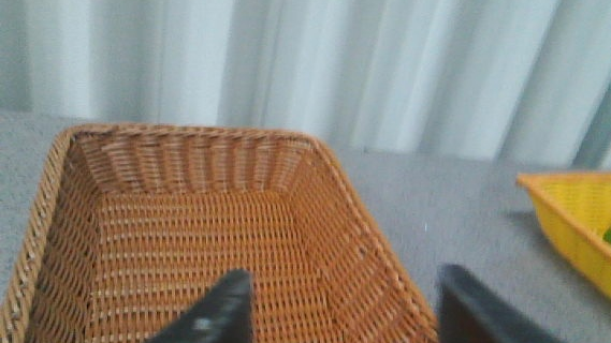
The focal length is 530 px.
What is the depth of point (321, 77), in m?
0.69
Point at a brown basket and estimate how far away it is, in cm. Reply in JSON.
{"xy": [146, 210], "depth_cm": 45.6}
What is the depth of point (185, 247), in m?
0.43
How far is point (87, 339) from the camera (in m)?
0.33
